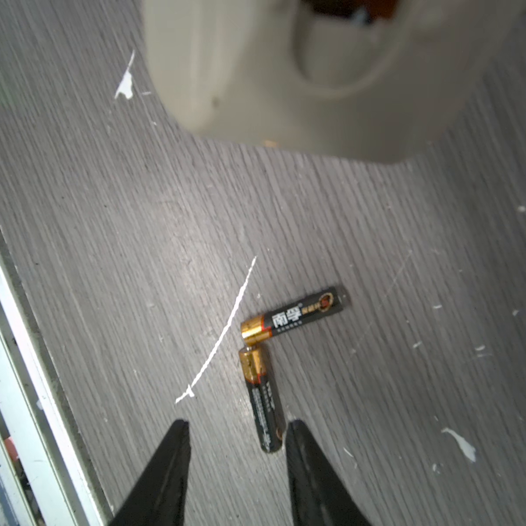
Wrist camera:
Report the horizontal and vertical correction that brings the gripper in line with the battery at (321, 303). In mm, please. 34 millimeters to the right, 22 millimeters up.
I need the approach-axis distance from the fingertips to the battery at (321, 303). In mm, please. About 37 millimeters.
